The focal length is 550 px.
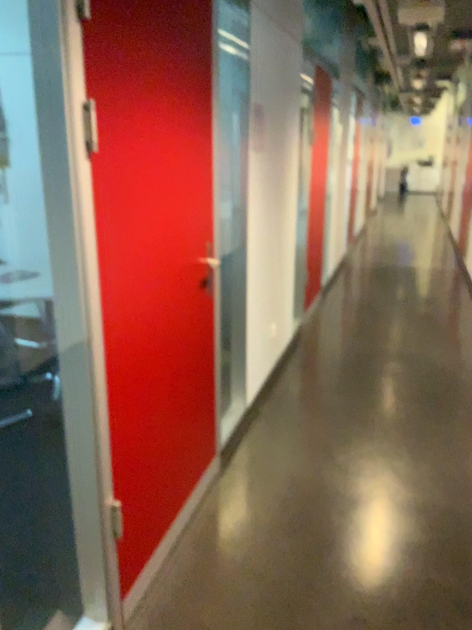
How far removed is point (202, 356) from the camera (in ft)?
7.69

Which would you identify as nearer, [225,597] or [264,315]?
[225,597]

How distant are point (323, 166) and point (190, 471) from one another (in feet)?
11.1

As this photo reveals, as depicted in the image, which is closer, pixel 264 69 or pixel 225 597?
pixel 225 597

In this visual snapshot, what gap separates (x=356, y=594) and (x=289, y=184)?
242 cm

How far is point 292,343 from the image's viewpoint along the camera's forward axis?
4120 mm

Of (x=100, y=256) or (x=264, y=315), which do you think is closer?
(x=100, y=256)

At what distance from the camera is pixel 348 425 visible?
3.09 m

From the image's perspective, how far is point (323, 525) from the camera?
2.31 meters

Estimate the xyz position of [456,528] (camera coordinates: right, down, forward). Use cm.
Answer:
(91, 88, 231)

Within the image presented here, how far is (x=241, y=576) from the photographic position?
2.03 m

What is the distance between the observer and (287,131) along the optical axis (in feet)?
10.9

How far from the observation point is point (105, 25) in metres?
1.38

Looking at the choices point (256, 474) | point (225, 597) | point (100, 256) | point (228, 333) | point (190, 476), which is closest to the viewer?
point (100, 256)

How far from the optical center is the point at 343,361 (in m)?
3.86

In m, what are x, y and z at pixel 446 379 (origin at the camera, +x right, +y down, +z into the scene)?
(1.40, 0.43, 3.69)

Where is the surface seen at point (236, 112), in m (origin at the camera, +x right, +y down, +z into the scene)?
(0.00, -0.97, 2.64)

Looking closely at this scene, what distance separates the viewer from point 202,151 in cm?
212

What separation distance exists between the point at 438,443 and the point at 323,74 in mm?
3322

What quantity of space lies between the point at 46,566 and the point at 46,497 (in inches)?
17.1

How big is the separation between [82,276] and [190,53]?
979mm

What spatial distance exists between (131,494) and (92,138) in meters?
1.09

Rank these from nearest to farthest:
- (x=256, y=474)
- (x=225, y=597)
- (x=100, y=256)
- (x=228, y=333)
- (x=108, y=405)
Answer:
(x=100, y=256), (x=108, y=405), (x=225, y=597), (x=256, y=474), (x=228, y=333)
